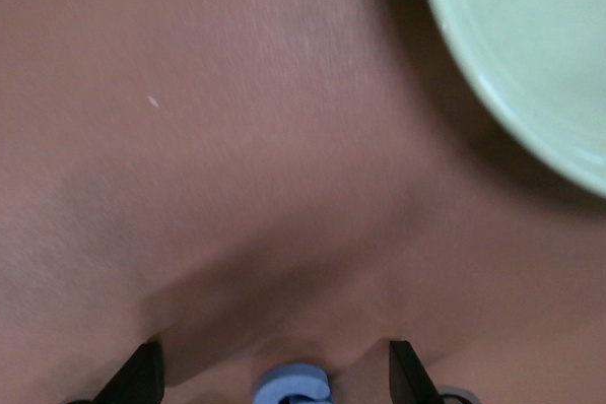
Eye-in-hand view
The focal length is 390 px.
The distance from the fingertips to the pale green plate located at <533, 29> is 15.0 cm.
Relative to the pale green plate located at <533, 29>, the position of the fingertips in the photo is lower.
